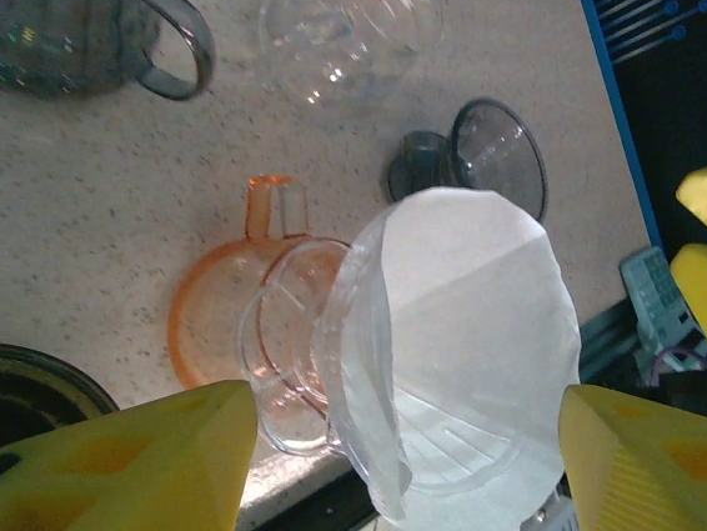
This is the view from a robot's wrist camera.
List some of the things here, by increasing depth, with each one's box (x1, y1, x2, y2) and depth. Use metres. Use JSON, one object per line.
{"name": "dark round plate", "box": [0, 344, 119, 447], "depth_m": 0.165}
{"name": "white paper coffee filter", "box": [341, 189, 580, 530], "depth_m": 0.178}
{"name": "orange glass mug", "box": [167, 175, 347, 435], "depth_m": 0.292}
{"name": "clear glass", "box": [450, 97, 548, 221], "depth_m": 0.391}

